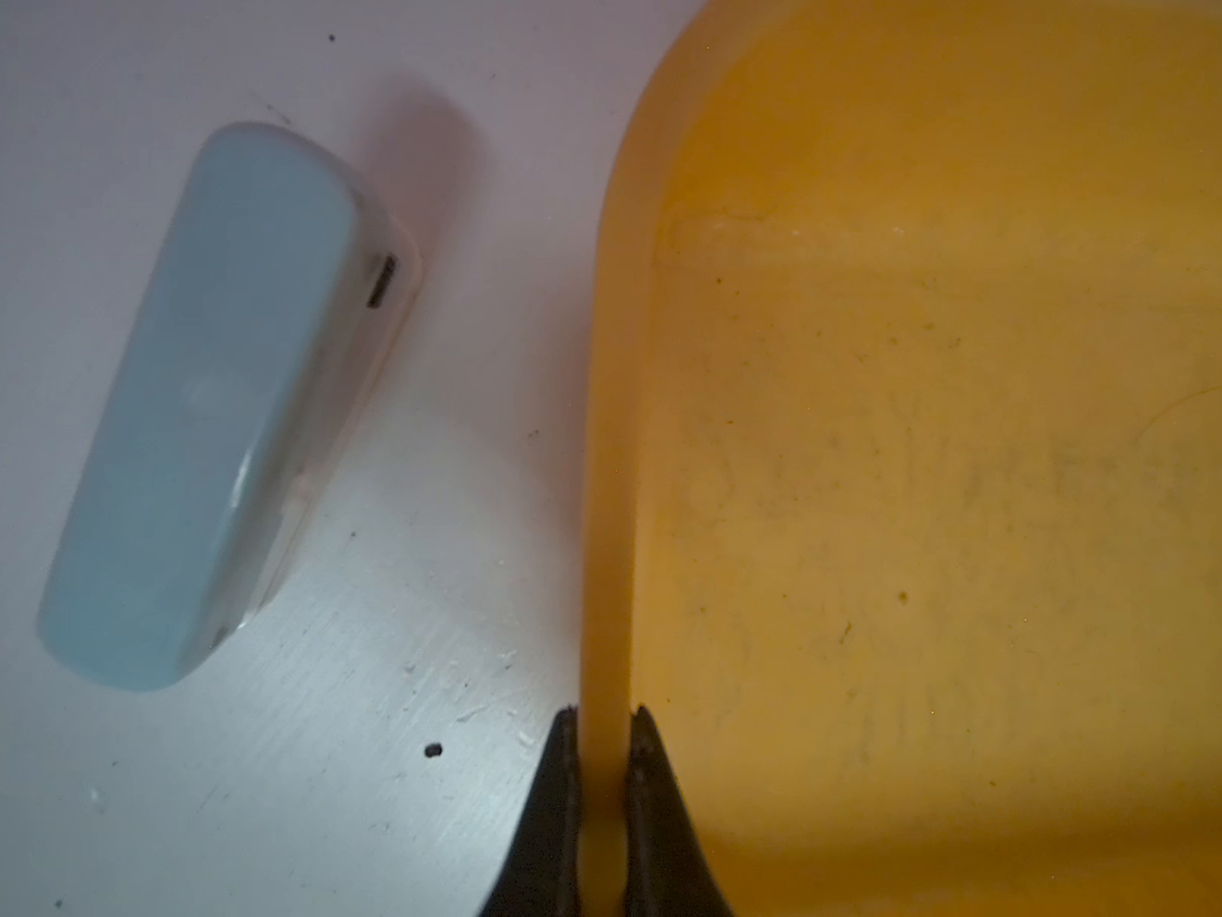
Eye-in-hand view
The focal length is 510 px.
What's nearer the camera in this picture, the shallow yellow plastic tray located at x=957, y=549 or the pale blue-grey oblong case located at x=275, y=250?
pale blue-grey oblong case
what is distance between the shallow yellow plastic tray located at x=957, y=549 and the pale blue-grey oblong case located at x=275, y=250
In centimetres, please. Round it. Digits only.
19
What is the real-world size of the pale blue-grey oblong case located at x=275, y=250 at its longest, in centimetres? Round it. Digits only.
10
